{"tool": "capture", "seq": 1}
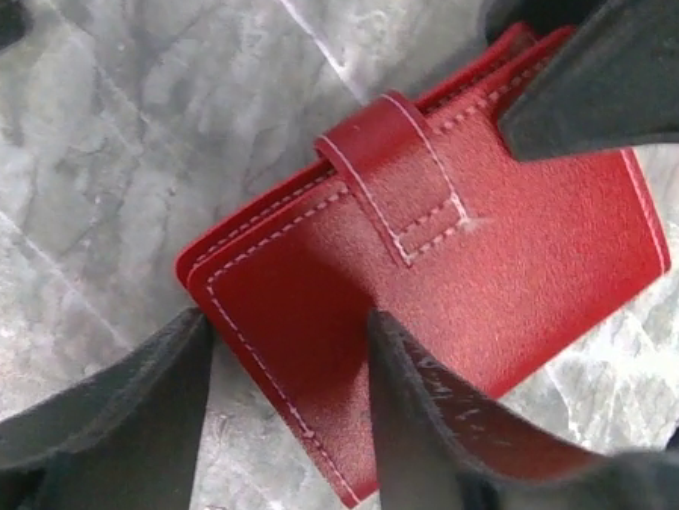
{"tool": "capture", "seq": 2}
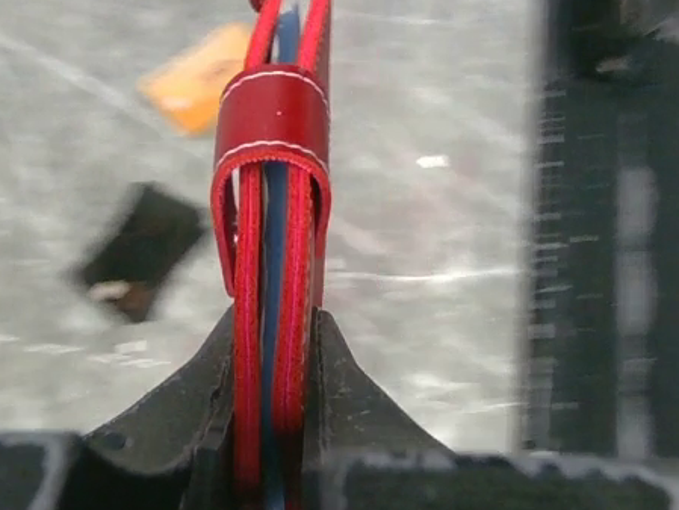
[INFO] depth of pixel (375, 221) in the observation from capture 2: 18.0 in
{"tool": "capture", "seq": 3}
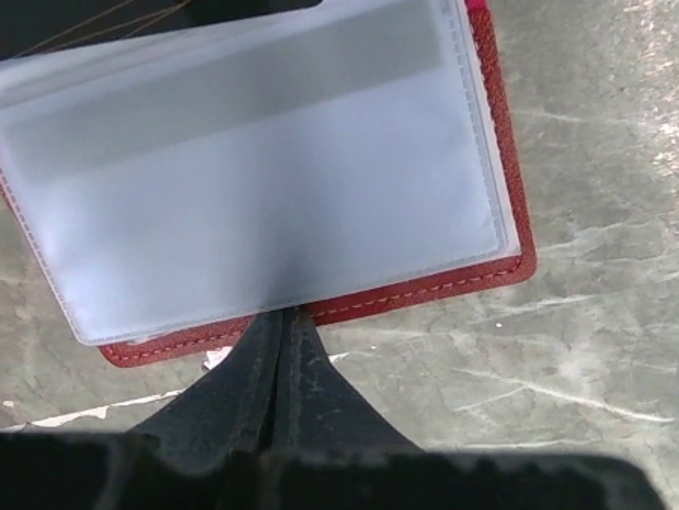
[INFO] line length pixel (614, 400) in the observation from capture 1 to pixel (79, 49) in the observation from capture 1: 7.0 in
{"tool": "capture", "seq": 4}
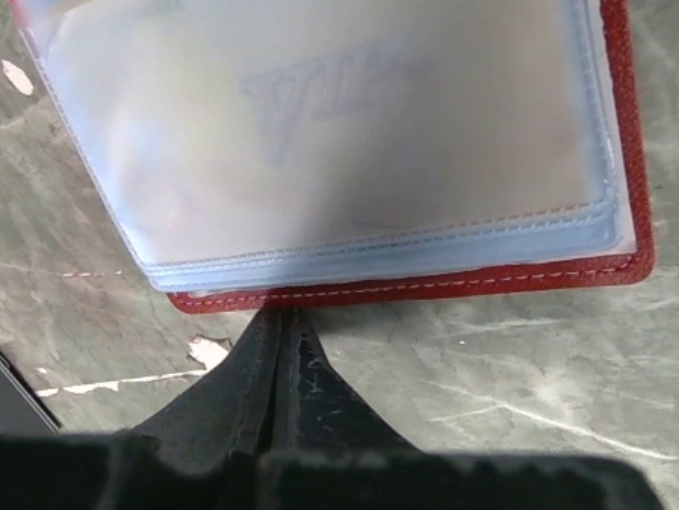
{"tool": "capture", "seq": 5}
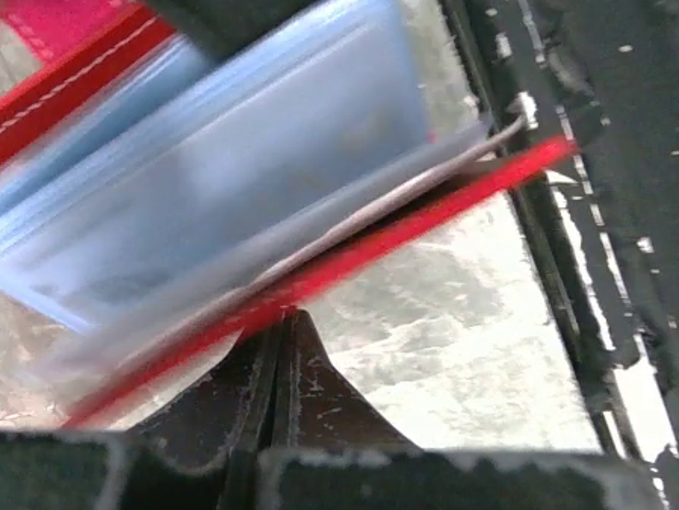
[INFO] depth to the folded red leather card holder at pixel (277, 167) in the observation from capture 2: 4.1 in
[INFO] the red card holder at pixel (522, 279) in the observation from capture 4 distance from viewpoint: 4.7 in
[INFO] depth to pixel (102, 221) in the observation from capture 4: 6.0 in
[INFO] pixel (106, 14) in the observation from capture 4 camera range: 4.2 in
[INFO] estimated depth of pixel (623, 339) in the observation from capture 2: 17.8 in
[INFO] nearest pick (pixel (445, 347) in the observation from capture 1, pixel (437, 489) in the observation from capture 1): pixel (437, 489) in the observation from capture 1
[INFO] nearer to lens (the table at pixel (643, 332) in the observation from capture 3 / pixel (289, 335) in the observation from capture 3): pixel (289, 335) in the observation from capture 3
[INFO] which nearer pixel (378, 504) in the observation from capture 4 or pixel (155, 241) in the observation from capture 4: pixel (378, 504) in the observation from capture 4
